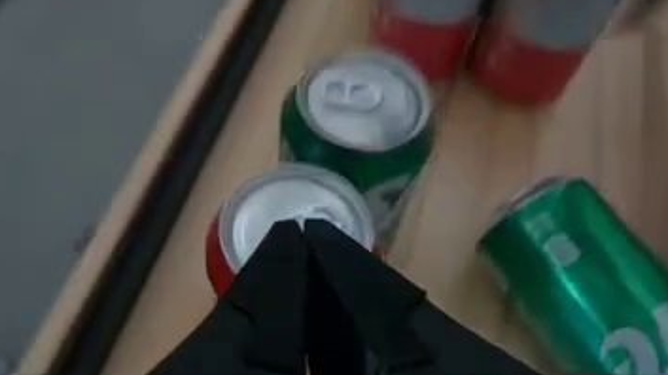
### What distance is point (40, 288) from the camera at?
1169 mm

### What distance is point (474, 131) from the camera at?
401 mm

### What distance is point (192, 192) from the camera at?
357 mm

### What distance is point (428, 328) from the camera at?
70 mm

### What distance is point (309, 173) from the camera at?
220 mm

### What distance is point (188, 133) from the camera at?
365 mm

